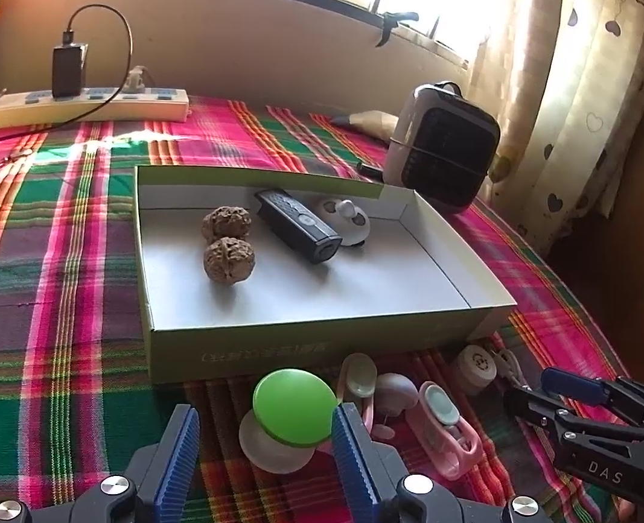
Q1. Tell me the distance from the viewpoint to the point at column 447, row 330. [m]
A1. 0.217 meters

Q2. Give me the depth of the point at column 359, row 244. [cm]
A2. 28.4 centimeters

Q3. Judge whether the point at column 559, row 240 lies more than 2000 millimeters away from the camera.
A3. no

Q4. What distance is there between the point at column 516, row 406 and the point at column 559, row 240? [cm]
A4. 101.2 centimeters

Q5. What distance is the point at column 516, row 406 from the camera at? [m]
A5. 0.199 meters

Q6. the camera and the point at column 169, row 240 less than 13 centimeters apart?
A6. no

